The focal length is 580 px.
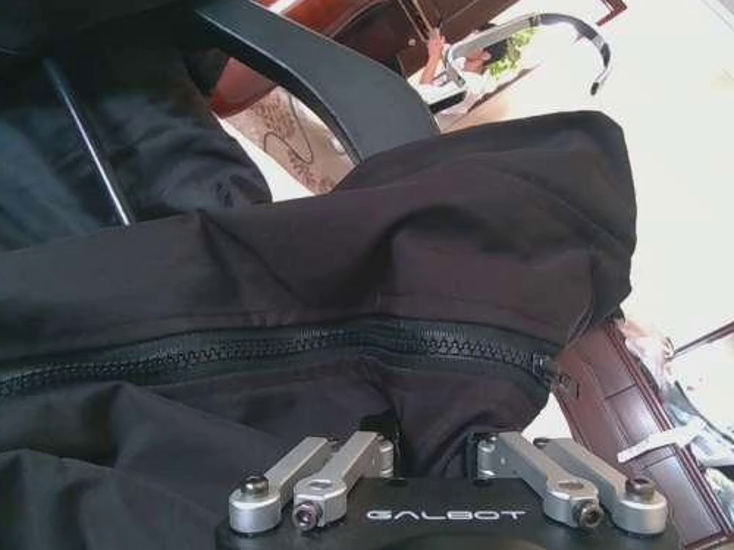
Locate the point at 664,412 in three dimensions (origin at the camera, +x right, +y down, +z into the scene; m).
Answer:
(1.404, 0.652, 2.606)

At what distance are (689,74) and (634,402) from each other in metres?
2.33

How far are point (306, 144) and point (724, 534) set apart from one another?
8.771 ft

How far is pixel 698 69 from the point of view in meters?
3.67

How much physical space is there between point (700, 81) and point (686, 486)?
261.2cm

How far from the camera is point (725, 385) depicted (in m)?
2.88

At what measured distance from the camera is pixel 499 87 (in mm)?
4455

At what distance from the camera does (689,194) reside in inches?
133.79

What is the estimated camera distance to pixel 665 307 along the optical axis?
10.582 ft

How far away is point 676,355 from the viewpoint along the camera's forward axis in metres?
3.02

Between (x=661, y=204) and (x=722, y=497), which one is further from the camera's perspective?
(x=661, y=204)

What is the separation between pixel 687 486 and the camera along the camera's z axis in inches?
96.03

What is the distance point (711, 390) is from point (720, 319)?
0.42 meters

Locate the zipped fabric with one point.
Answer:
(304, 264)

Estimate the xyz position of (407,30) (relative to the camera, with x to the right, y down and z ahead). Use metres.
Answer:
(0.241, -1.441, 3.414)

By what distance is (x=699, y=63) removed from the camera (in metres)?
3.67
